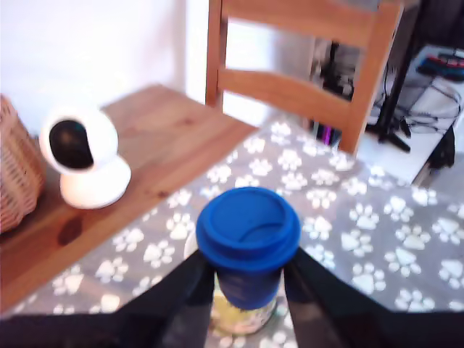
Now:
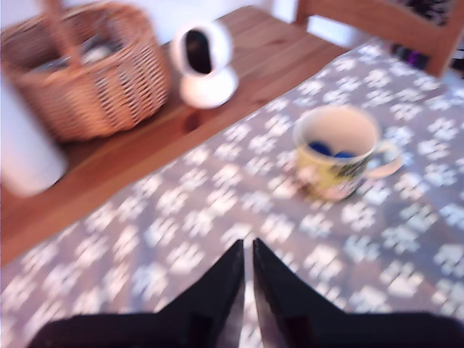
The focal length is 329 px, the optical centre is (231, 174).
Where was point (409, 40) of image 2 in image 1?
[320, 116]
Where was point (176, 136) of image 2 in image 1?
[48, 251]
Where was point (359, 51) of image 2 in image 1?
[272, 129]
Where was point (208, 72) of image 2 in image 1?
[88, 166]
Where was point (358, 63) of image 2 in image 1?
[270, 143]
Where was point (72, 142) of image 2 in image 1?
out of view
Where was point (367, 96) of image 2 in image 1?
[282, 180]
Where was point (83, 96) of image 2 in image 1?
out of view
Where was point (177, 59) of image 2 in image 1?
[48, 154]
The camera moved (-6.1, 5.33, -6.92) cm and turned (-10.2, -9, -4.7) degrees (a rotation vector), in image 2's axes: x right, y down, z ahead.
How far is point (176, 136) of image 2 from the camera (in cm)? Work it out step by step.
In image 1: (48, 251)
Lens distortion: small
Without the rotation = (48, 251) rotated by (10.2, 9, 4.7) degrees = (111, 176)
Shift in x = 111 - 176 = -65 px
Pixels from centre = 111 - 231 = -120 px
Depth = (focal length * move right - pixels from centre * move ahead) / shift = (329 * (-6.1) - (-120) * (-6.92)) / (-65) = (-2006.9 - 830.4) / (-65) = -2837.3 / (-65) = 43.7 cm
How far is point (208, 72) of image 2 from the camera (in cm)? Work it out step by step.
In image 1: (88, 166)
Lens distortion: small
Without the rotation = (88, 166) rotated by (10.2, 9, 4.7) degrees = (147, 99)
Shift in x = 147 - 208 = -61 px
Pixels from centre = 147 - 231 = -84 px
Depth = (focal length * move right - pixels from centre * move ahead) / shift = (329 * (-6.1) - (-84) * (-6.92)) / (-61) = (-2006.9 - 581.28) / (-61) = -2588.18 / (-61) = 42.4 cm
